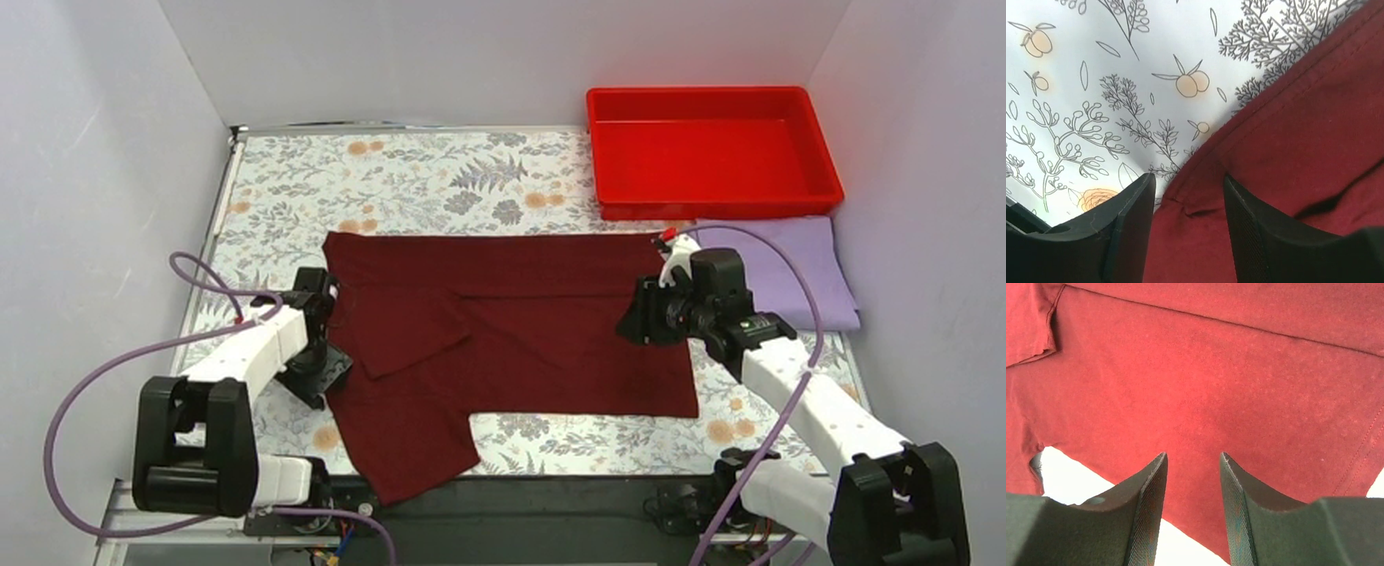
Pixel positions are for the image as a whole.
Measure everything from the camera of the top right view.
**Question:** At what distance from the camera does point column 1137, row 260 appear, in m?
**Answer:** I'd estimate 0.107 meters.

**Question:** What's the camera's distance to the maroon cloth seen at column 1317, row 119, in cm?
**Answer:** Its depth is about 11.7 centimeters.

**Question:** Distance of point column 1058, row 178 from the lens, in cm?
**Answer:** I'd estimate 16.3 centimeters.

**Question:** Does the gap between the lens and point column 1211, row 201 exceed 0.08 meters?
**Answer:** Yes.

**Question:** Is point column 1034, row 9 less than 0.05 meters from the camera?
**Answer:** No.

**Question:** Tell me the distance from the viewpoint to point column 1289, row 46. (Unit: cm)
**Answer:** Around 10.7 centimeters.

